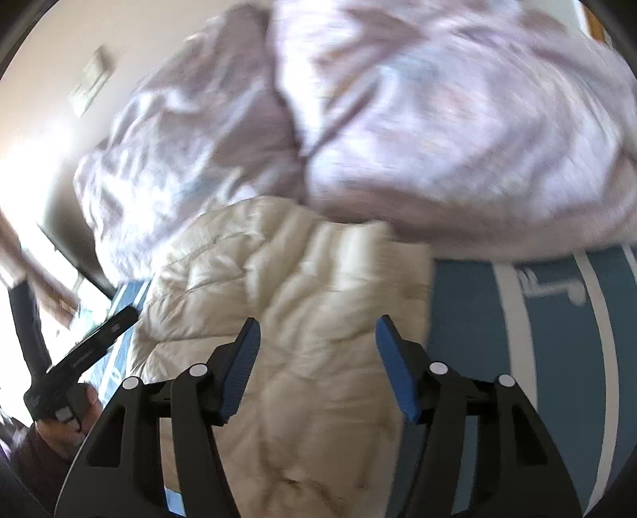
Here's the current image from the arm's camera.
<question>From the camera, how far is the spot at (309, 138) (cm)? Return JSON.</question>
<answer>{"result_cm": 30.7}</answer>
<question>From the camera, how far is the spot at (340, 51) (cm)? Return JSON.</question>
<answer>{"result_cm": 20.2}</answer>
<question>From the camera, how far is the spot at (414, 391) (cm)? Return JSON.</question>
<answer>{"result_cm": 7.0}</answer>
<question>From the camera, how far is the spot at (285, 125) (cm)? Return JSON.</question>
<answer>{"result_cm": 33.3}</answer>
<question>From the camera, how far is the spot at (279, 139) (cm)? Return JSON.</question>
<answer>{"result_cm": 34.8}</answer>
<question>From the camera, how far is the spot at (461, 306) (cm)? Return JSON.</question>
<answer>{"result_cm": 19.6}</answer>
